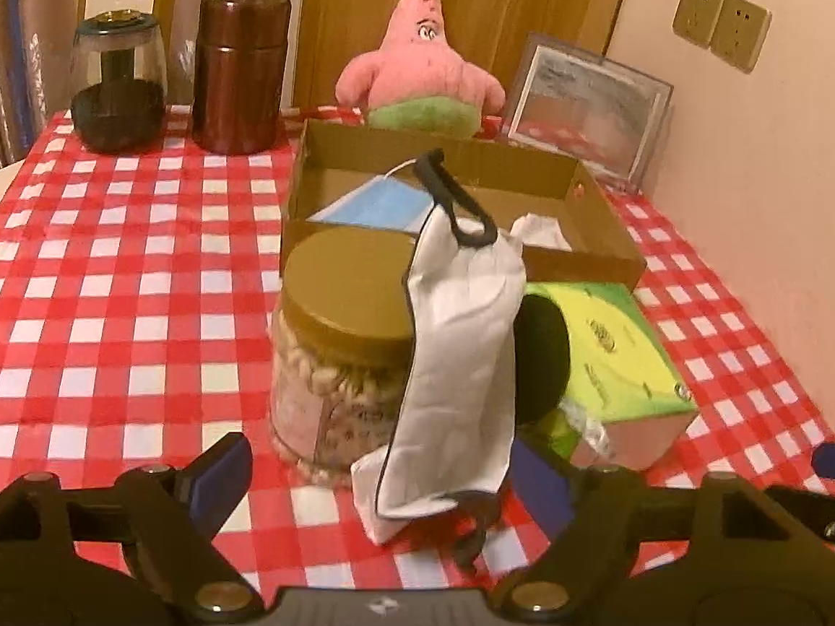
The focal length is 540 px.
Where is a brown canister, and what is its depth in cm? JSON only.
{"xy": [242, 38], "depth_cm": 53.6}
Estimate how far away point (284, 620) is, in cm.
5.6
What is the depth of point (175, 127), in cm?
66.3
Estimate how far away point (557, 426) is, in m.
0.322
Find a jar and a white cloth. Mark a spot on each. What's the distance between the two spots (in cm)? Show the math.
Jar: at (342, 325), depth: about 25.3 cm
White cloth: at (454, 426), depth: about 27.5 cm
Offset across the image: about 7.8 cm
Depth offset = 27.5 - 25.3 = 2.2 cm
Total distance = sqrt(offset across the image^2 + depth offset^2) = sqrt(7.8^2 + 2.2^2) = 8.1 cm
